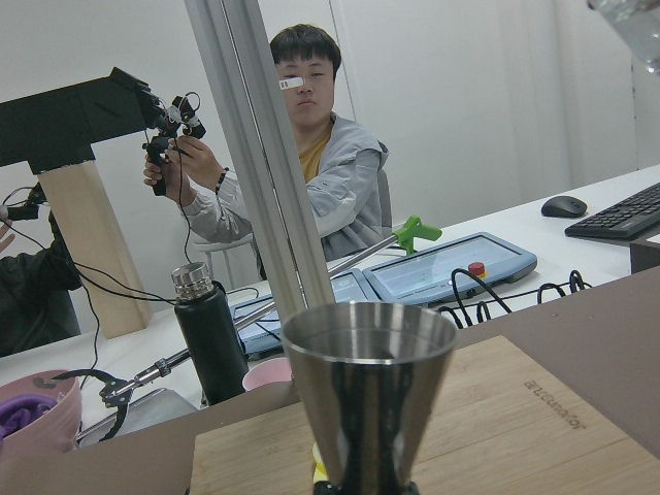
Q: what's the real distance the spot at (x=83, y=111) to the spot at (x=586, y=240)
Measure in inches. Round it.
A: 42 in.
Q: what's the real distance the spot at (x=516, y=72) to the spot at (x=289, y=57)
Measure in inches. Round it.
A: 67 in.
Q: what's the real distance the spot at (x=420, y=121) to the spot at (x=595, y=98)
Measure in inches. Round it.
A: 31 in.
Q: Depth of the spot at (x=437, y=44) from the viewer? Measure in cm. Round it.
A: 240 cm.
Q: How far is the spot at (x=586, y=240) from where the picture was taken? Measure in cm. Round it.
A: 97 cm.
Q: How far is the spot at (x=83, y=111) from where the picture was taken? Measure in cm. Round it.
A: 98 cm.
